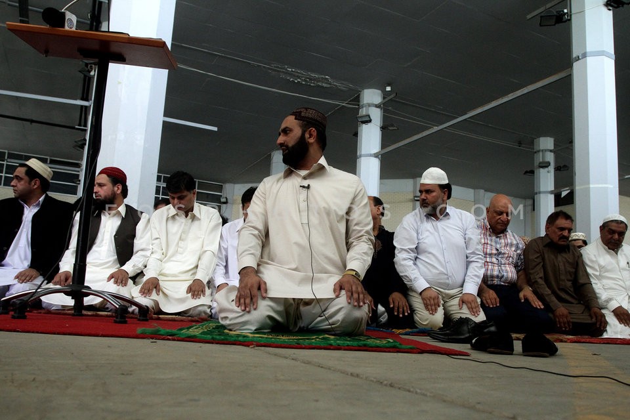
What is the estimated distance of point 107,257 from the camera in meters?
3.74

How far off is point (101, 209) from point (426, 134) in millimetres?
7212

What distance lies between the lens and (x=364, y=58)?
315 inches

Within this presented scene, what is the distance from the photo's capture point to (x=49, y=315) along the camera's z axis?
2.90m

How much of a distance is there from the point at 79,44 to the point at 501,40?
6.31 metres

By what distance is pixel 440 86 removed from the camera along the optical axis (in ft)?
29.2

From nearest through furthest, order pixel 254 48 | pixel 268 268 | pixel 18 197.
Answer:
pixel 268 268 < pixel 18 197 < pixel 254 48

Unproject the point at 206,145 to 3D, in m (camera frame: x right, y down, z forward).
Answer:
(-2.82, -1.68, 13.13)

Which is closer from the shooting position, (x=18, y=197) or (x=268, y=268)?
(x=268, y=268)

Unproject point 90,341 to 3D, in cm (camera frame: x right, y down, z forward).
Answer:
(-72, 42, 162)

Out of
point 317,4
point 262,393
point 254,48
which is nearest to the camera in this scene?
point 262,393

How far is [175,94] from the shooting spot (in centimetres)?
977

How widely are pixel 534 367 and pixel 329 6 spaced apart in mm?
5960

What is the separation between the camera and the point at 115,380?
3.08 ft

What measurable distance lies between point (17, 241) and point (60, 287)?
4.26 feet

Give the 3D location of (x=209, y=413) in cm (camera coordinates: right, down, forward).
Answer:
(-15, 29, 73)

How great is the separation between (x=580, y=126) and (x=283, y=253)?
3.92 m

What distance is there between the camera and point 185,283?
12.6 ft

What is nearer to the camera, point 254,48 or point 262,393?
point 262,393

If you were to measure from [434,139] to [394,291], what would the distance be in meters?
8.48

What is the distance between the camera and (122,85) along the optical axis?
4066 millimetres

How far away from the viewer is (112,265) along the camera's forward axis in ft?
12.3
